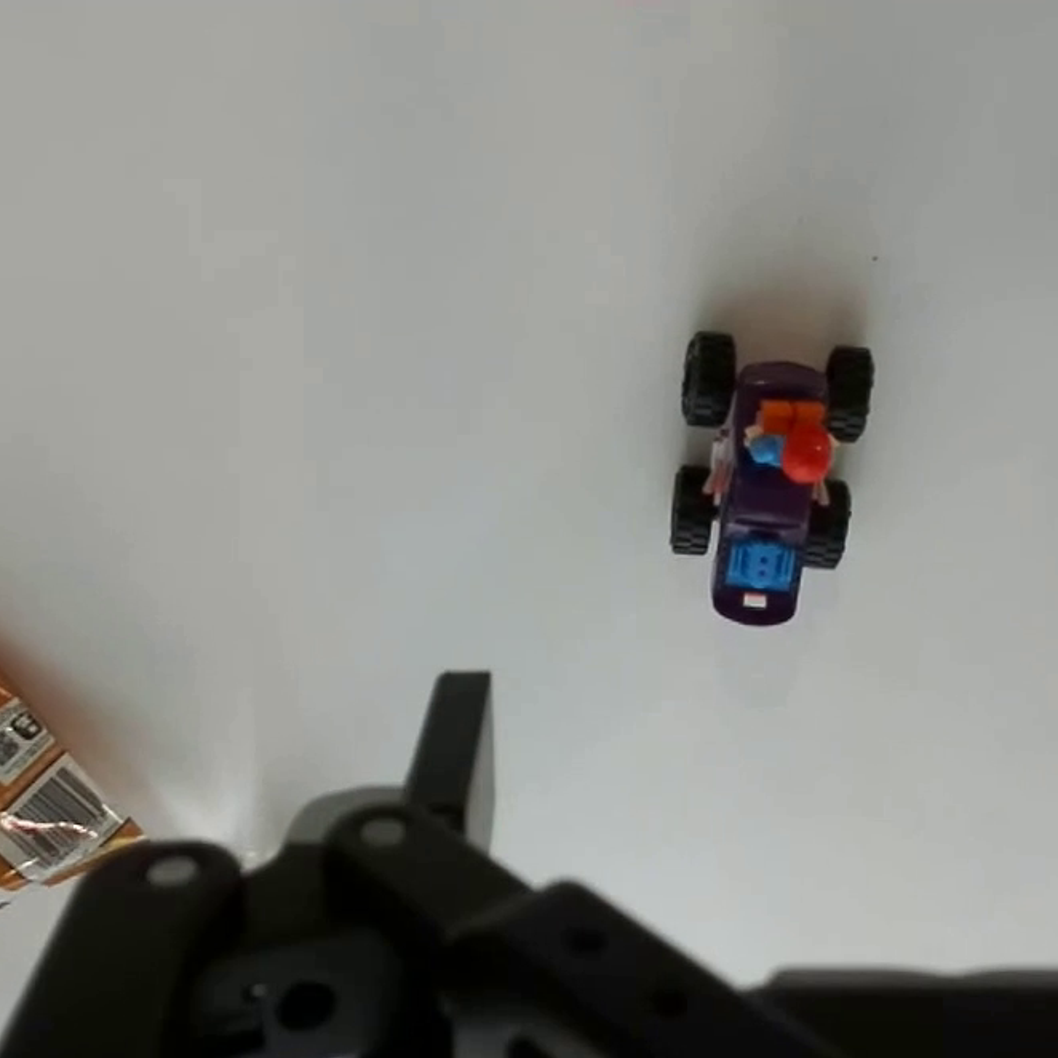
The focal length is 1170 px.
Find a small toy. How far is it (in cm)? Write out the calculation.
Position in the image: (787, 409)
Opposite edges: (752, 625), (779, 361)
Apparent size = √((779 − 752)² + (625 − 361)²) = 265 px
Physical size ≈ 7.5 cm
Distance from the camera = focal length × physical size ÷ apparent size = 1170 × 7.5 ÷ 265 = 33.1 cm
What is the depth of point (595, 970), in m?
0.09
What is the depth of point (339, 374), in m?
0.37
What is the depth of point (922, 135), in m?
0.32
